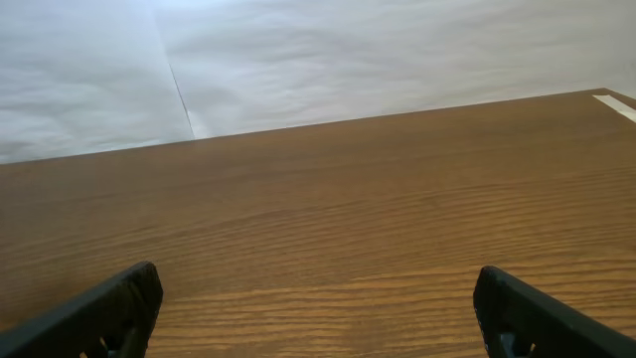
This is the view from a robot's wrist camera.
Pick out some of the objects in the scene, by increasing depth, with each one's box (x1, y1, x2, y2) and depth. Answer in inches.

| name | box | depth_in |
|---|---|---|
| white tape strip | [593, 95, 636, 122] | 21.1 |
| white paper sheet | [153, 0, 636, 137] | 22.4 |
| white paper sheet | [0, 0, 192, 163] | 22.4 |

